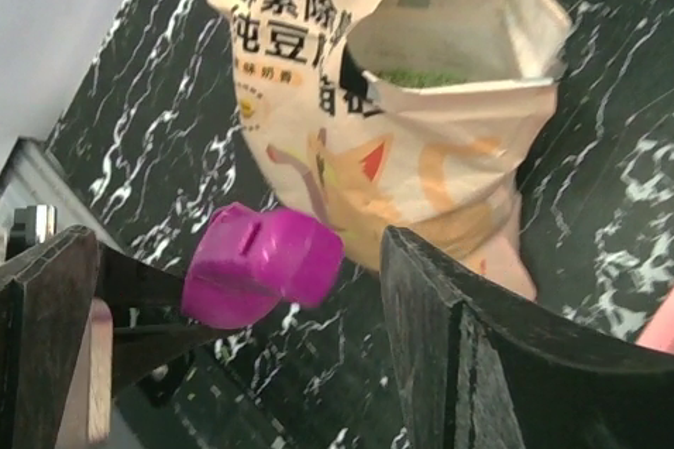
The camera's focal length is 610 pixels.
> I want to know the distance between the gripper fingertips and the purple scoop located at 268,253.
0.023 m
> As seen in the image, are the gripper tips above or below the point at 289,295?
above
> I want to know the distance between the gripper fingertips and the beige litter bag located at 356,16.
0.195 m
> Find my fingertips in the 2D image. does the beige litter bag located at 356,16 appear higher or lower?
higher
